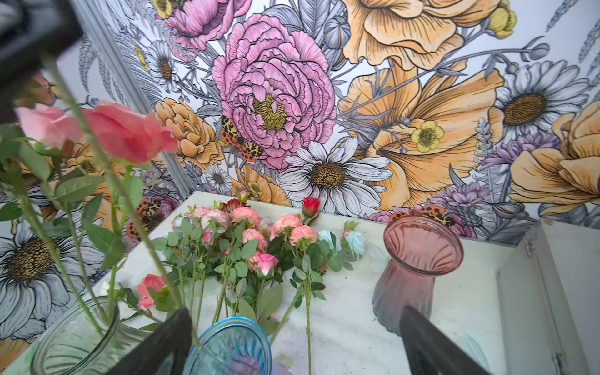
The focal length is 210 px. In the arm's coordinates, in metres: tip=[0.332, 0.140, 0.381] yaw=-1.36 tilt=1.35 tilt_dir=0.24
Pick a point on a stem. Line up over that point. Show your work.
Stem: pixel (284, 319)
Going straight down, the gripper lands: below the image
Offset right in the image ≈ -0.083 m
Offset up in the image ≈ 0.152 m
Image right, in the arm's axes = (cos(yaw), sin(yaw)) = (cos(-1.36), sin(-1.36)) = (0.209, -0.978)
Image up, in the arm's axes = (-sin(yaw), cos(yaw)) = (0.978, 0.209)
Move = offset right × image right + offset up × image up = -0.083 × (0.209, -0.978) + 0.152 × (0.978, 0.209) = (0.131, 0.113) m
Goal = tip + move = (0.332, 0.140) + (0.131, 0.113) = (0.463, 0.253) m
Length of the move = √(0.131² + 0.113²) = 0.173 m
Already lined up (within 0.02 m)? 0.173 ≥ 0.02, so no
